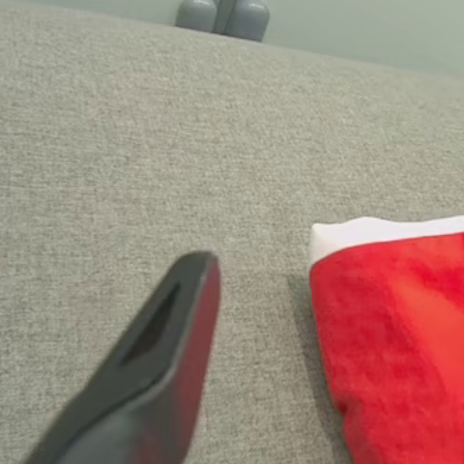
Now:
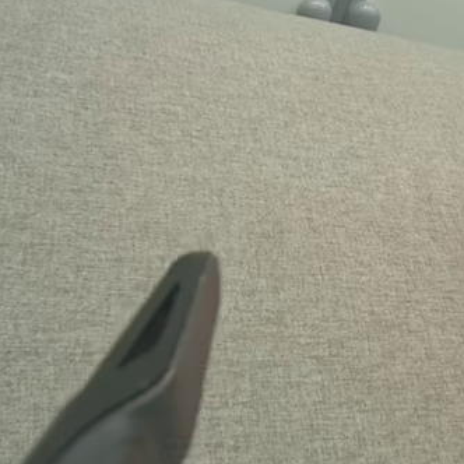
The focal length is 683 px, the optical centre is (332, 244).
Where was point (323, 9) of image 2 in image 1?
[207, 7]
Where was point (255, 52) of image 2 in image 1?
[99, 74]
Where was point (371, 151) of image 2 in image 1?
[225, 186]
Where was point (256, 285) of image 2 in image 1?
[76, 361]
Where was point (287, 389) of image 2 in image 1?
out of view
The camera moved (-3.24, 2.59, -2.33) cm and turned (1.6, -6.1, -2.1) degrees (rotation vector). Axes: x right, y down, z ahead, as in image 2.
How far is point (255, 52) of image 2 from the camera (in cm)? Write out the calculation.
Same point in image 1: (99, 74)
Lens distortion: small
Without the rotation = (99, 74) rotated by (-1.6, 6.1, 2.1) degrees = (185, 92)
Shift in x = 185 − 255 = -70 px
Pixels from centre = 185 − 332 = -147 px
Depth = (focal length × move right − pixels from centre × move ahead) ÷ shift = (683 × (-3.24) − (-147) × (-2.33)) ÷ (-70) = (-2212.92 − 342.51) ÷ (-70) = -2555.43 ÷ (-70) = 36.5 cm
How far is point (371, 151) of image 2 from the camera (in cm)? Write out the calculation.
Same point in image 1: (225, 186)
Lens distortion: small
Without the rotation = (225, 186) rotated by (-1.6, 6.1, 2.1) degrees = (300, 203)
Shift in x = 300 − 371 = -71 px
Pixels from centre = 300 − 332 = -32 px
Depth = (focal length × move right − pixels from centre × move ahead) ÷ shift = (683 × (-3.24) − (-32) × (-2.33)) ÷ (-71) = (-2212.92 − 74.56) ÷ (-71) = -2287.48 ÷ (-71) = 32.2 cm
